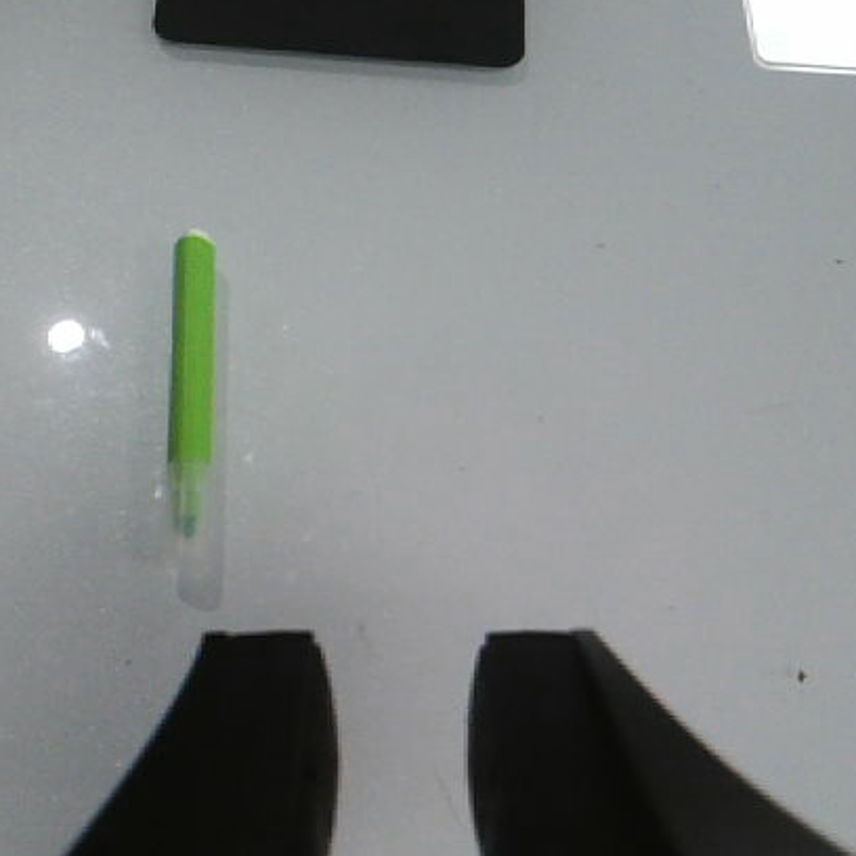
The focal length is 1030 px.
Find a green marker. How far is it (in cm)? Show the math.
Position in the image: (196, 252)
Endpoints: (189, 538), (196, 231)
Size in pixels = √((196 - 189)² + (538 - 231)²) = 307 px
True size ≈ 11.9 cm
Distance from the camera = focal length × true size / size in pixels = 1030 × 11.9 / 307 = 39.9 cm
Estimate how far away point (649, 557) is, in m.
0.37
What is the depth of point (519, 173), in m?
0.44
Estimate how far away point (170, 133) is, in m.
0.44
